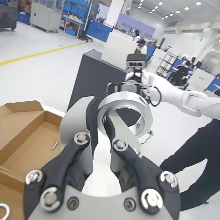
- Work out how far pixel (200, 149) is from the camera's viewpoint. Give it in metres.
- Maybe 1.004 m.
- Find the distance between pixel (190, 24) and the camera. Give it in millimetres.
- About 6796 mm.
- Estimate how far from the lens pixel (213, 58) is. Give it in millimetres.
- About 6598 mm.
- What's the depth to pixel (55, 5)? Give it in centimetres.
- It's about 503.3 cm away.
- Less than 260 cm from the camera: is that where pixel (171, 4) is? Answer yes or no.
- No.
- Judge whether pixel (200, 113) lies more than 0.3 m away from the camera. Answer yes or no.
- Yes.
